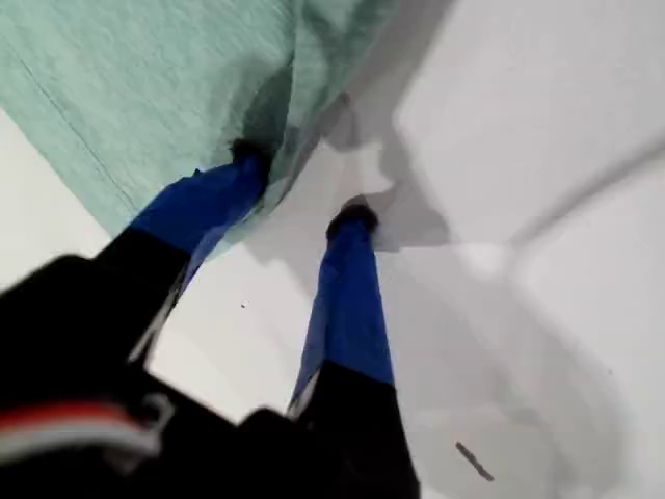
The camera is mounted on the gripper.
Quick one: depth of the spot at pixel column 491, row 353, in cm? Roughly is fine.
around 16 centimeters
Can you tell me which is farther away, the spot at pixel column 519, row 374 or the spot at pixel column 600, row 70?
the spot at pixel column 519, row 374
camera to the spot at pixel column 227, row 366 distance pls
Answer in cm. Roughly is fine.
around 22 centimeters
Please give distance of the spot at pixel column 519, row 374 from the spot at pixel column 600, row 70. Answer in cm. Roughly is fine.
around 9 centimeters
